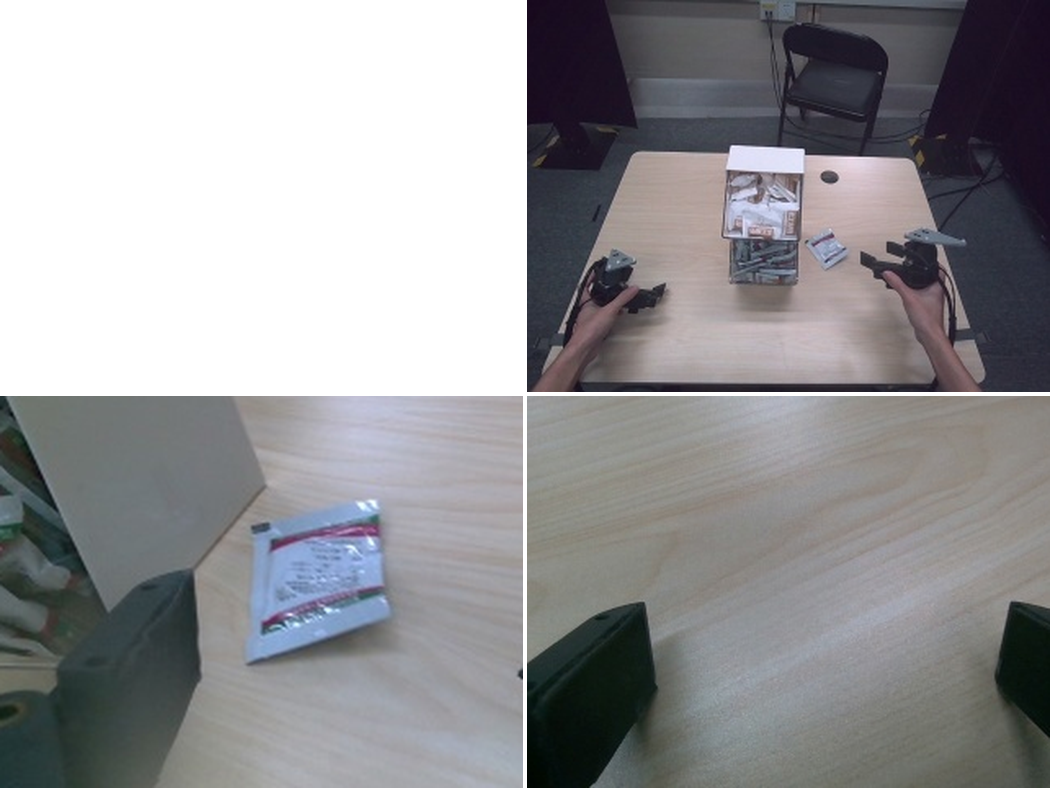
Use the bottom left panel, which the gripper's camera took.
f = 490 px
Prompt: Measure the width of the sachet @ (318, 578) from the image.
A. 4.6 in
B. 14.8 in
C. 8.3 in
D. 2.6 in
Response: D

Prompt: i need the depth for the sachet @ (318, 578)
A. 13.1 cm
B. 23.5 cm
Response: B

